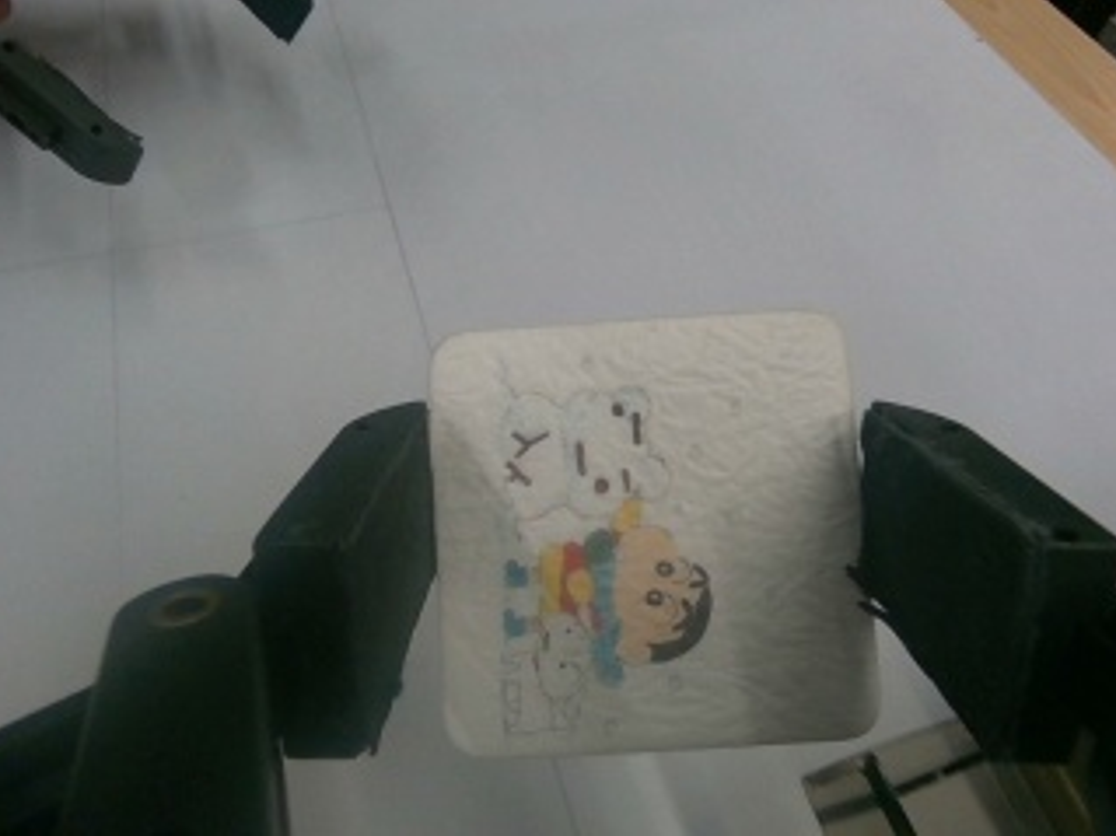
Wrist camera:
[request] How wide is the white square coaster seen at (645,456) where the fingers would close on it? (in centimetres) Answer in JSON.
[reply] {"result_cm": 4.9}
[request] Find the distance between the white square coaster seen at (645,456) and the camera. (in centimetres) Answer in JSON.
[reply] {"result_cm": 8.9}
